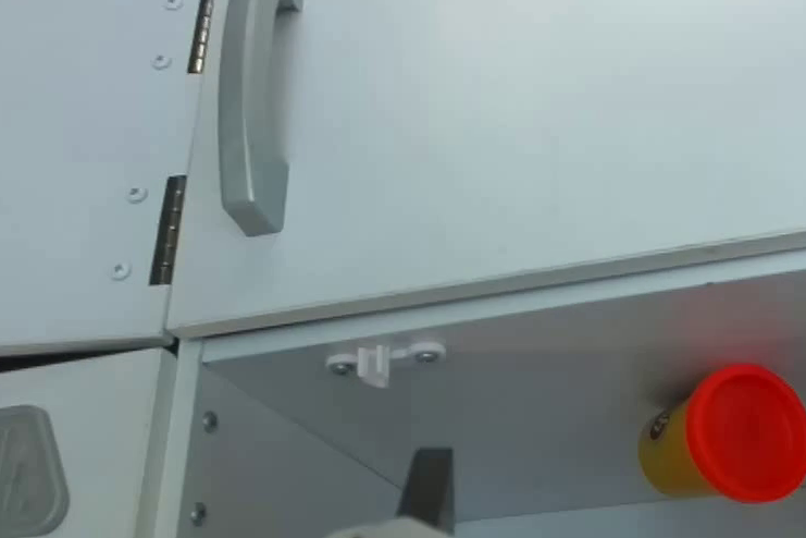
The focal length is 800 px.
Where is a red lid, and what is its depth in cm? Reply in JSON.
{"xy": [745, 413], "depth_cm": 29.9}
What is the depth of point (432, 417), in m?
0.337
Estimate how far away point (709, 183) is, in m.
0.239
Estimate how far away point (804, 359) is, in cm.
29.8
